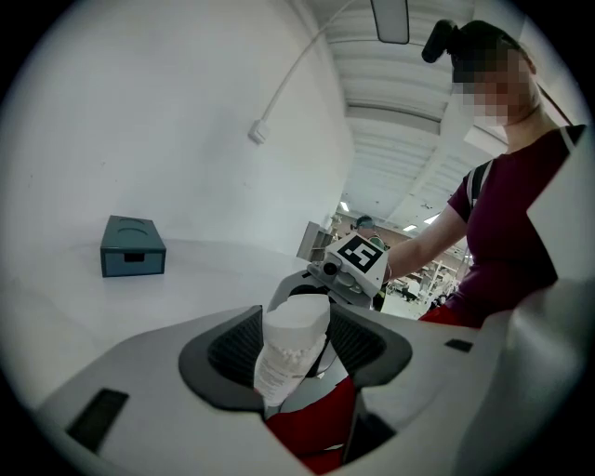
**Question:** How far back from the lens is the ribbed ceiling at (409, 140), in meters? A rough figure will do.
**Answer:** 1.33 meters, roughly.

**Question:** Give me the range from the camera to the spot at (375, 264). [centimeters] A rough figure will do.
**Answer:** 18 centimeters.

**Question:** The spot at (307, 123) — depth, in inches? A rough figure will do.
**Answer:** Its depth is about 34 inches.

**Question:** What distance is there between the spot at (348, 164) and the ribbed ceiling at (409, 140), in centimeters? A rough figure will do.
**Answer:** It comes to 101 centimeters.

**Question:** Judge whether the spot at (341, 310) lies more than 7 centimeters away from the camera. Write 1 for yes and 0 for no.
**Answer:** 1

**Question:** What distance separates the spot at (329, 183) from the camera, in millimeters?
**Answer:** Depth: 1685 millimeters.

